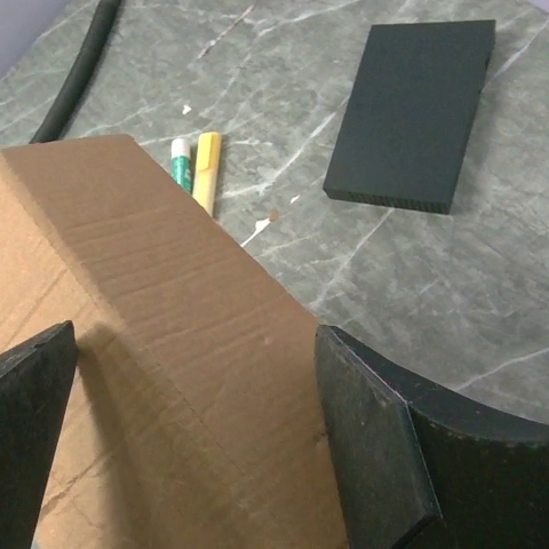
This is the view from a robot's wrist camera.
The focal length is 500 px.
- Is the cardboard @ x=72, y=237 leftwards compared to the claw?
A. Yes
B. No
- A
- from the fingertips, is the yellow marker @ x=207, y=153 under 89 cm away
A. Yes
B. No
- A
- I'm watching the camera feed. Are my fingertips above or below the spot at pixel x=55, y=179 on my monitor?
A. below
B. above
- A
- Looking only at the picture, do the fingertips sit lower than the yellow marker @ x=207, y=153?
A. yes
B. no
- A
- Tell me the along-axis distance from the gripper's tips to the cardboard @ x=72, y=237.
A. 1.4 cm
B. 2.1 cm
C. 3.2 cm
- C
